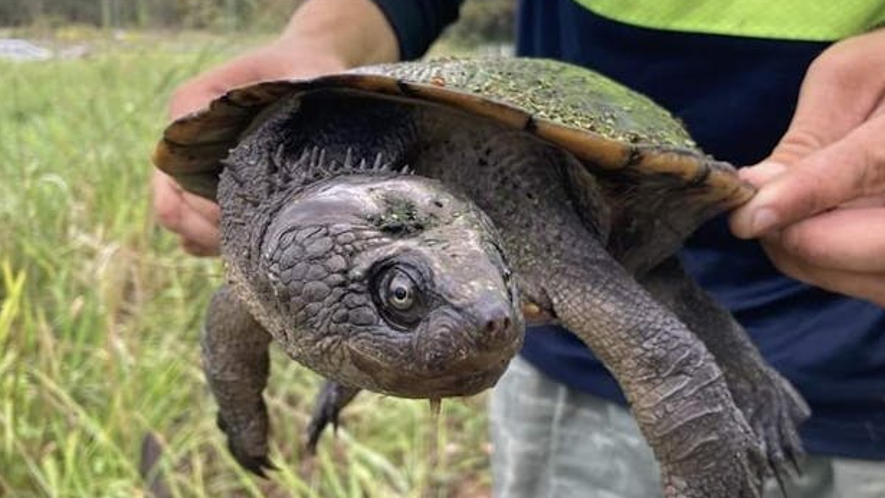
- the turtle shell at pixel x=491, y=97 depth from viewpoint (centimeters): 54
